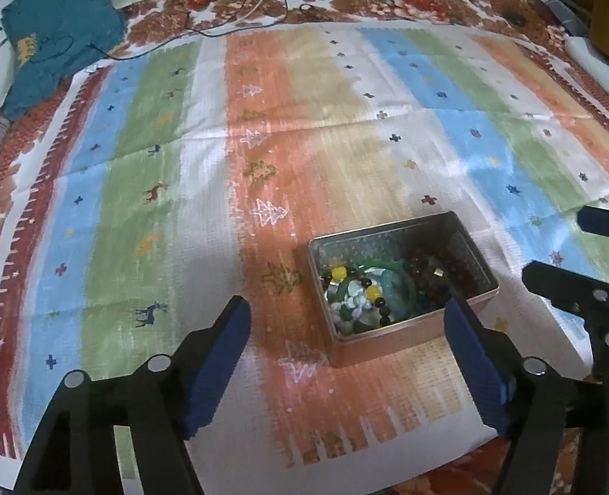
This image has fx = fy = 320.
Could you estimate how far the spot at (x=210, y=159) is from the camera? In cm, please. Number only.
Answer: 39.8
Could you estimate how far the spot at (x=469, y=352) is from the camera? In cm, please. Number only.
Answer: 8.9
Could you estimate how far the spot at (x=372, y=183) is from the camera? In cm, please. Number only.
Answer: 37.8
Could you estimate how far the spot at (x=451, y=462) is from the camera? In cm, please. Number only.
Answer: 18.7
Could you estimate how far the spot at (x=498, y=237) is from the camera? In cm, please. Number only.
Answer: 32.0
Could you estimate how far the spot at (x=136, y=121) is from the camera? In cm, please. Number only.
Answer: 45.4
